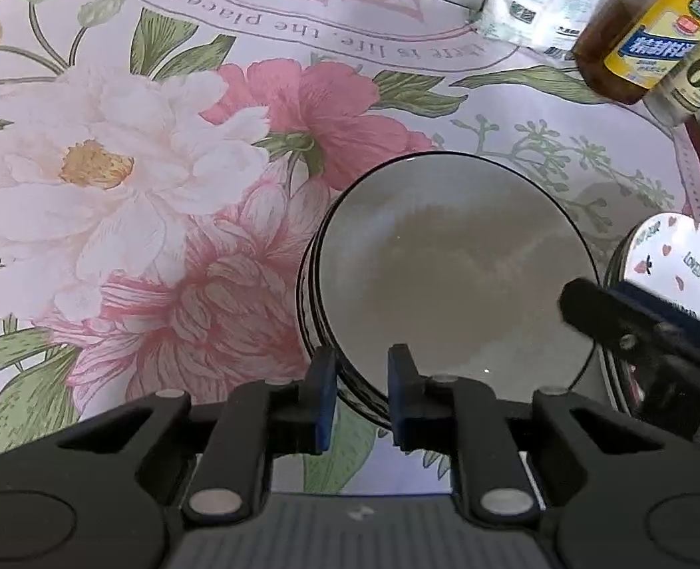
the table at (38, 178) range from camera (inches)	10
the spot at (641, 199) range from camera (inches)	16
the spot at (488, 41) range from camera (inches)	16
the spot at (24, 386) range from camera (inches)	8
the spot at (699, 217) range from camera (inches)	17
